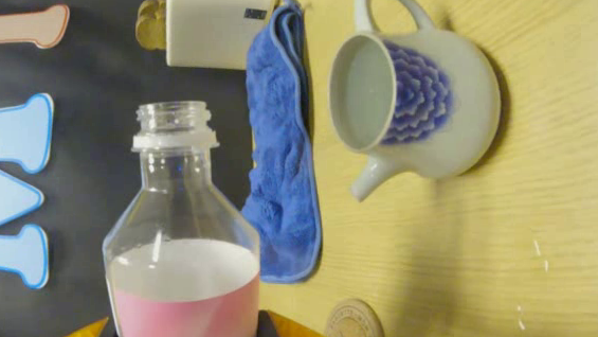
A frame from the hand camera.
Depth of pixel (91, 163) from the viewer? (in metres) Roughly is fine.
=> ~0.45 m
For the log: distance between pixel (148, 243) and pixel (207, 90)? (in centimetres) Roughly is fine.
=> ~50 cm
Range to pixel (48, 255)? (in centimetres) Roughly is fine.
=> ~40 cm
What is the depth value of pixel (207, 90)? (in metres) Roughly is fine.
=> ~0.56 m
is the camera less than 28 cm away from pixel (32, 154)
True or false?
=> False
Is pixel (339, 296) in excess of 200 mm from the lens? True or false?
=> True
